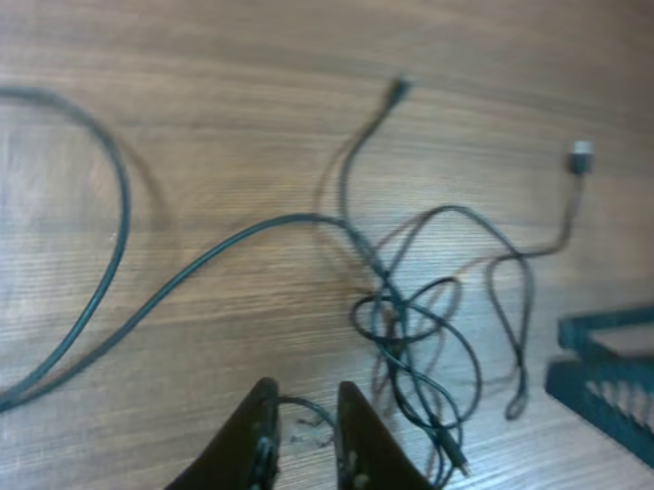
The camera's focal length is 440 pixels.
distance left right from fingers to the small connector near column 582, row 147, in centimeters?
Right by 24.3 cm.

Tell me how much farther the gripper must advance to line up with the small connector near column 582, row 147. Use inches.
About 12.8 in.

